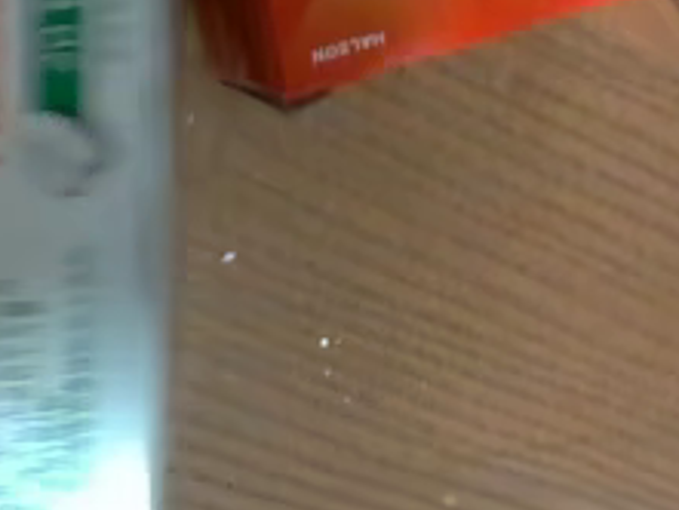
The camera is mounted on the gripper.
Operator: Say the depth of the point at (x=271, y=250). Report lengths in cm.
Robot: It's about 16.0 cm away.
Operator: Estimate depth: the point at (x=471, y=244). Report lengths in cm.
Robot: Estimated at 17.5 cm.
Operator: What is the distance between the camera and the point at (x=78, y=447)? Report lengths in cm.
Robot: Close to 10.1 cm.
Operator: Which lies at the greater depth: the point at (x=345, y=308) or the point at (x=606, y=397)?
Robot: The point at (x=606, y=397) is the farther one.
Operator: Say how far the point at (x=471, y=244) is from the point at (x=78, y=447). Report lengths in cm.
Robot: About 9.0 cm apart.
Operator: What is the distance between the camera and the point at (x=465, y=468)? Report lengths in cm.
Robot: 18.9 cm from the camera.
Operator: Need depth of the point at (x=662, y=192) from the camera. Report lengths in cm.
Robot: Estimated at 18.7 cm.
